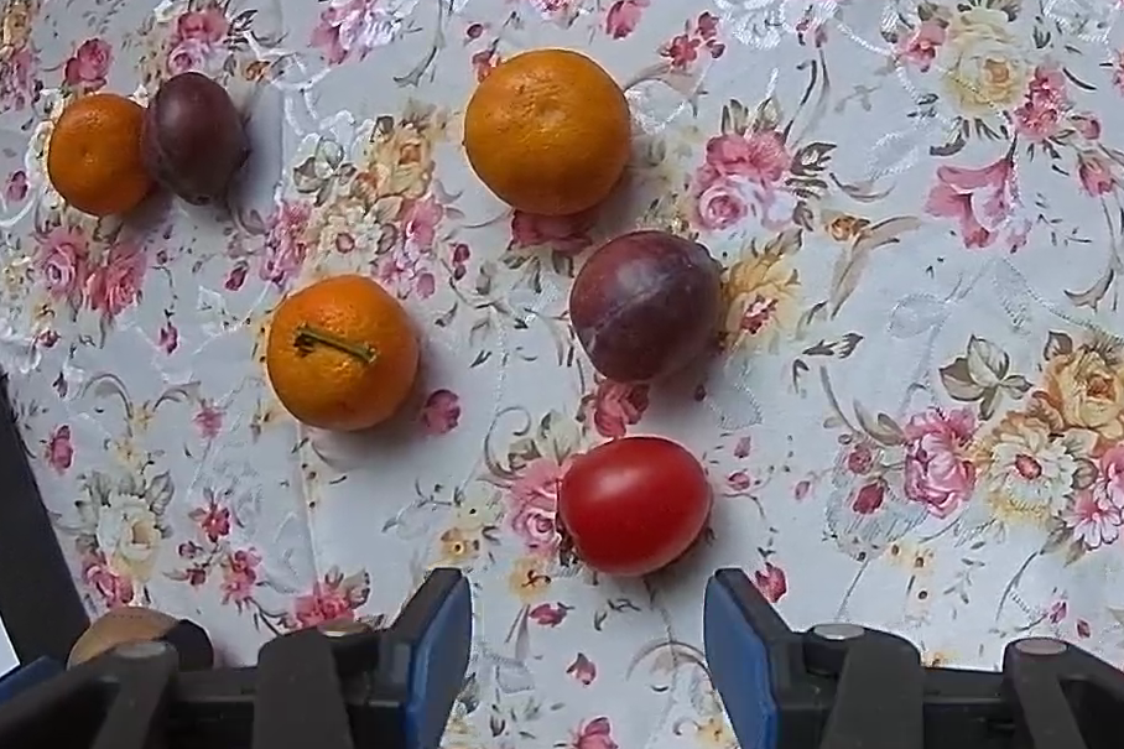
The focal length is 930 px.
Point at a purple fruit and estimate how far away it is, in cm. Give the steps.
Pixel: (650, 287)
Opposite edges: (570, 306), (721, 306)
Span in the image = 721 − 570 = 151 px
True span ≈ 3.5 cm
Distance = focal length × true span ÷ span in the image = 930 × 3.5 ÷ 151 = 21.6 cm
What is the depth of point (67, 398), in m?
0.289
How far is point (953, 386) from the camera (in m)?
0.217
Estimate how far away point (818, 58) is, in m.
0.228
